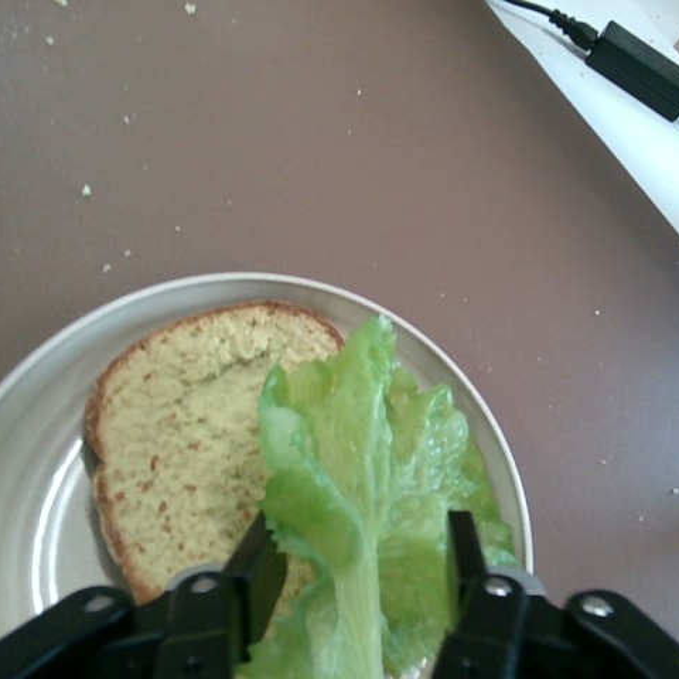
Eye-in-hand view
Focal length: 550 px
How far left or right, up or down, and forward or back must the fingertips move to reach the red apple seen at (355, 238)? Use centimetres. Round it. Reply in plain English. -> I don't see any red apple in this image.
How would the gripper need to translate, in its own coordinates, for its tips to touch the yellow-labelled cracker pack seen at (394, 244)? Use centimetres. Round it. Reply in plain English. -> I can't answer that: there isn't a yellow-labelled cracker pack in the photo.
Point to the lettuce leaf, then give the depth in centimetres. -> (372, 522), 14 cm
